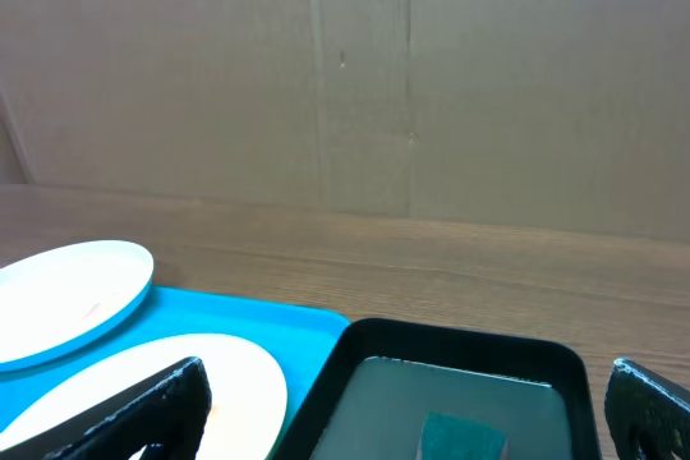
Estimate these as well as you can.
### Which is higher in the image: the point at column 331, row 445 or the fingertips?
the fingertips

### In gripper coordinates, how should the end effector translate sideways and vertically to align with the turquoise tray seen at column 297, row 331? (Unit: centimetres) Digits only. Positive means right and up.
[-10.7, -18.7]

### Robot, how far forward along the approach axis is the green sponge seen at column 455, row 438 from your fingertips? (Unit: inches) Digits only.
4.3

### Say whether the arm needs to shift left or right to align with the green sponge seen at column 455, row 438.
right

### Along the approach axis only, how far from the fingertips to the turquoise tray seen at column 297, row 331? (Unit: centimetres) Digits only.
25.2

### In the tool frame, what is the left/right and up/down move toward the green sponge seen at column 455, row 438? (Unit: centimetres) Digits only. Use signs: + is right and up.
[3.1, -15.7]

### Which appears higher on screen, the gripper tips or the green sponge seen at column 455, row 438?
the gripper tips

